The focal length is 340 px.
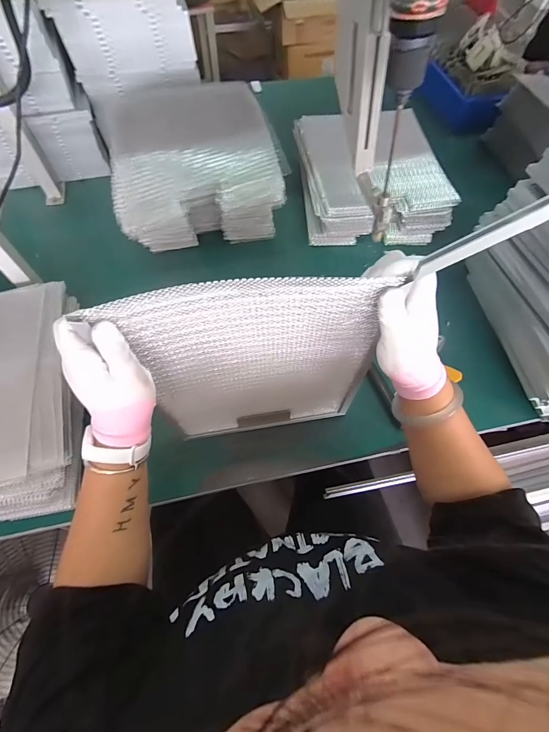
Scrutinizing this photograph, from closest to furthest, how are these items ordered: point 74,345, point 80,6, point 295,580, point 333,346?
point 74,345 < point 295,580 < point 333,346 < point 80,6

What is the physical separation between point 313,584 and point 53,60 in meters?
0.979

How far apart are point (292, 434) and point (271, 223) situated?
0.459 meters

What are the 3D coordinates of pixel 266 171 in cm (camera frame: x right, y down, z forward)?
(-1.3, -32.2, 57.9)

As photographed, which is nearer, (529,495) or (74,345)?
(74,345)

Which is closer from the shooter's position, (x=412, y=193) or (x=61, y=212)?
(x=412, y=193)

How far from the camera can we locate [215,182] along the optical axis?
1.892 ft

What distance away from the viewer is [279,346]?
382 mm

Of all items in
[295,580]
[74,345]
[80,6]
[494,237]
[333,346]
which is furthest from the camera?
[80,6]

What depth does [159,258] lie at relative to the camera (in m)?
0.760

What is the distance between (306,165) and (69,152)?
0.540 meters

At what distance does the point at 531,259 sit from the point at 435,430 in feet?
1.128

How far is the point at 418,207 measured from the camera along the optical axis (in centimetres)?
70.0

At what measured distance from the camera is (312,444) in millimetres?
581

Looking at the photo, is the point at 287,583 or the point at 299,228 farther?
the point at 299,228

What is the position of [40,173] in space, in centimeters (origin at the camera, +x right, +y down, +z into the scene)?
(-52.0, -42.7, 78.3)

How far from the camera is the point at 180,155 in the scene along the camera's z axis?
1.966 feet

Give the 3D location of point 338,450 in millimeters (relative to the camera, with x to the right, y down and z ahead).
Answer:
(111, 148, 578)

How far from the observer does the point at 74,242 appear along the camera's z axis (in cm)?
87.3

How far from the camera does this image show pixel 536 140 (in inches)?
30.19

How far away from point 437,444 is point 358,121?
13.36 inches

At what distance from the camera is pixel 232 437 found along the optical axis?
1.870 ft

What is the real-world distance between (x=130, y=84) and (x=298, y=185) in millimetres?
429
